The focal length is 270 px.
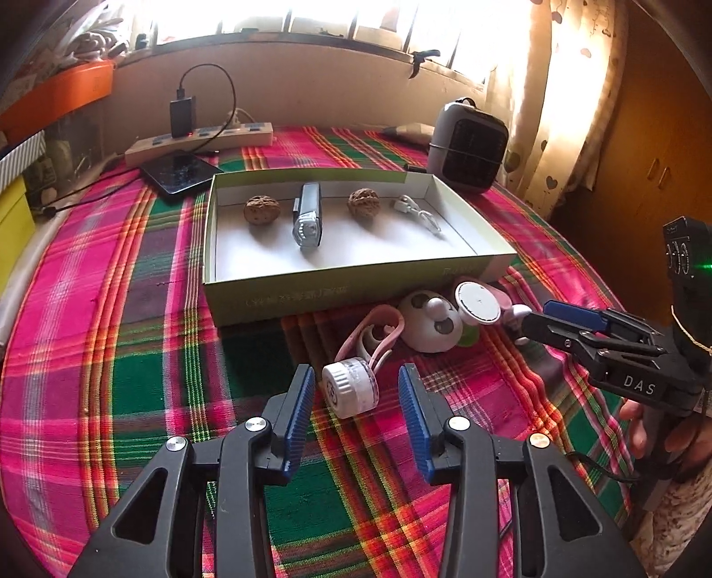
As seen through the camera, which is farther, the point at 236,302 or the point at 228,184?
the point at 228,184

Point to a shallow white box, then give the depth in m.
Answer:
(356,285), 0.164 m

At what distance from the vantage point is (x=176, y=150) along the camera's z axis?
0.997 ft

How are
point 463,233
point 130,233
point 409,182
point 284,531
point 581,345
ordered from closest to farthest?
point 284,531 < point 581,345 < point 130,233 < point 463,233 < point 409,182

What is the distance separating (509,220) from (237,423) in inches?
16.43

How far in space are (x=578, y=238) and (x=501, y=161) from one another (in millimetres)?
801

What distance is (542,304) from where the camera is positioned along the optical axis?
232mm

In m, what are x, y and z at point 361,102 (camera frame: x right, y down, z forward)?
(0.013, -0.460, 0.512)

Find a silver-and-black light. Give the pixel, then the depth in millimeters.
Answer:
[305, 220], 193 millimeters

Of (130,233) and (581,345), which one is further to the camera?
(130,233)

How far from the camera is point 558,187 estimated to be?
0.722 m

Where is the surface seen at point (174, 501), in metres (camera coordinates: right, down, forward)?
(-0.043, 0.047, 0.041)

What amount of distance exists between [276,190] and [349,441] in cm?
22.6

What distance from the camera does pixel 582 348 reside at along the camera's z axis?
11.9 cm

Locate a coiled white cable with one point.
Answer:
(415, 212)

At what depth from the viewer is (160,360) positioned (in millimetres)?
127

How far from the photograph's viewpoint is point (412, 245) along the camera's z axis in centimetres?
24.4

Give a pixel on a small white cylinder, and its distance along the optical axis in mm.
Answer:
[349, 389], 116 mm

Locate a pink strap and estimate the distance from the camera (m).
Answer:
(371, 331), 0.155 m

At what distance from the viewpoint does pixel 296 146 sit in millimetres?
389

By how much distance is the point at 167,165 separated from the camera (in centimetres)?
26.8

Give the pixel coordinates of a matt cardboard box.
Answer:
(276,298)

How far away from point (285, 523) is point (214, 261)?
17.0 cm
